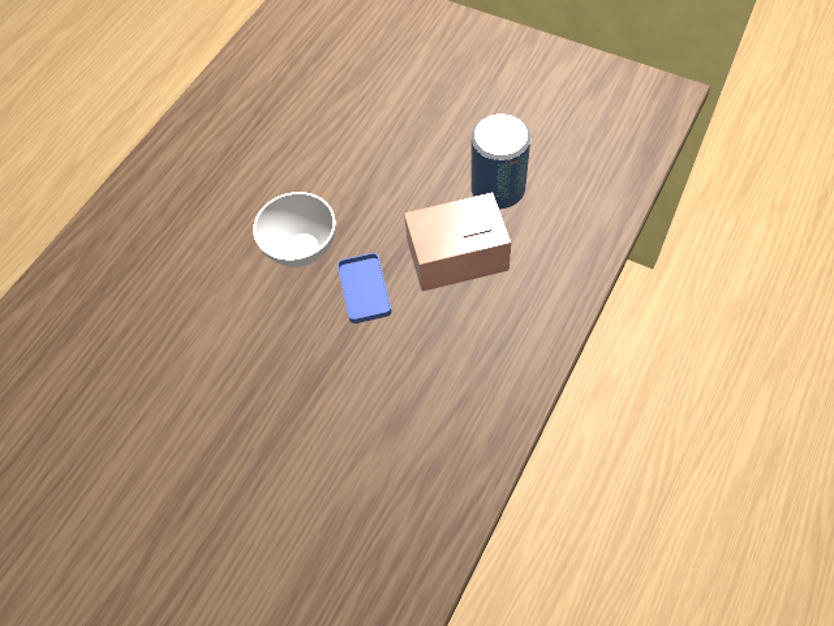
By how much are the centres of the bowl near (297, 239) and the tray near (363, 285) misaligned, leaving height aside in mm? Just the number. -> 108
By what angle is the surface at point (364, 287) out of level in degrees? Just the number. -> 0
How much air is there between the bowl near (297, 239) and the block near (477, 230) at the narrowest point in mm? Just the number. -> 88
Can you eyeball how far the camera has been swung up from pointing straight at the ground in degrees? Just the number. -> 29
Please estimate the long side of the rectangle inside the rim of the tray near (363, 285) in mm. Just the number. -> 88
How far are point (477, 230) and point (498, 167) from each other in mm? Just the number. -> 84
